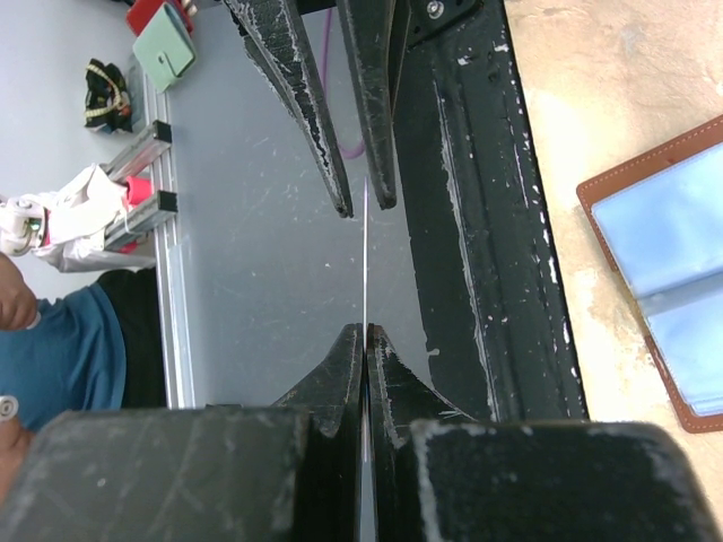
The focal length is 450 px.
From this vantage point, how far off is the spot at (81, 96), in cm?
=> 217 cm
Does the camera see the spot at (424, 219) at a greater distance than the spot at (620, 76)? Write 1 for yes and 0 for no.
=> 1
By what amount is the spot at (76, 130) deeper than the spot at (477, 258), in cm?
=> 180 cm
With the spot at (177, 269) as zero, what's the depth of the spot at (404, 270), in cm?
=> -26 cm
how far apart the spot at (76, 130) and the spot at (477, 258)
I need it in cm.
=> 245 cm
